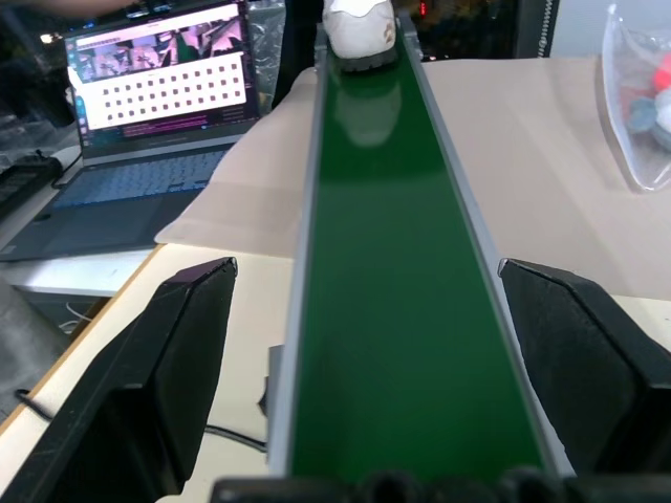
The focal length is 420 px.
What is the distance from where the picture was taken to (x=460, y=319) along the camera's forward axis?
5.91 inches

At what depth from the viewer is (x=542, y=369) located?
0.277ft

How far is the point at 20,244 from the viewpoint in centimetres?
54.8

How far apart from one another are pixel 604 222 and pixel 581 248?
3.7cm

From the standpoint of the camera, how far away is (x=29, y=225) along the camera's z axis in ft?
1.88

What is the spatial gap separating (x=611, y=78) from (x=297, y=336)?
0.41 meters

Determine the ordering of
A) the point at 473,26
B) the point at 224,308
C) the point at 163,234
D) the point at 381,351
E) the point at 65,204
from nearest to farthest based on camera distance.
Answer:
the point at 224,308, the point at 381,351, the point at 163,234, the point at 65,204, the point at 473,26

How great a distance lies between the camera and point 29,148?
80.0 centimetres

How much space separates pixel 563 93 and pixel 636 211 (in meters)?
0.22

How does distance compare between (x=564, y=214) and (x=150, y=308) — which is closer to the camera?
(x=150, y=308)

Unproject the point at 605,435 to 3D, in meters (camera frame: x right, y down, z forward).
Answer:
(0.045, 0.030, 0.067)

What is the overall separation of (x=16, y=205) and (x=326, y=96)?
57.1 cm

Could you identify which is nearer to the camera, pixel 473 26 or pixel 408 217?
pixel 408 217

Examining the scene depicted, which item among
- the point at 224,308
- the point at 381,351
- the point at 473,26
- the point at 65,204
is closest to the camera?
the point at 224,308

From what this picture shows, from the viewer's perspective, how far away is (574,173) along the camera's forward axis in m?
0.35

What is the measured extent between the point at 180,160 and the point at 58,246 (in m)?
0.20

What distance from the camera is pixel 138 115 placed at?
66.9 cm

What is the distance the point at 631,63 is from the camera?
0.40 meters

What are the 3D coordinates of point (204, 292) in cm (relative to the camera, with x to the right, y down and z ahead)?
(-2.6, 0.8, 8.2)

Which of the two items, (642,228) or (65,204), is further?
(65,204)

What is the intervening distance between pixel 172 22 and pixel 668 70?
2.172 ft

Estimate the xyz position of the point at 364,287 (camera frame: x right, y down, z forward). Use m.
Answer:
(0.012, 0.015, 0.170)

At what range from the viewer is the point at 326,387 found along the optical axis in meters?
0.14
